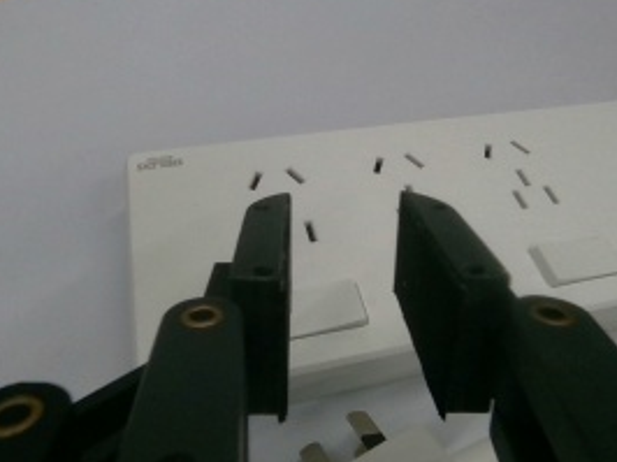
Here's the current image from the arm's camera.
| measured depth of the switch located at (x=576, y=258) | 0.159 m |
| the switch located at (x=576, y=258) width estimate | 0.013 m |
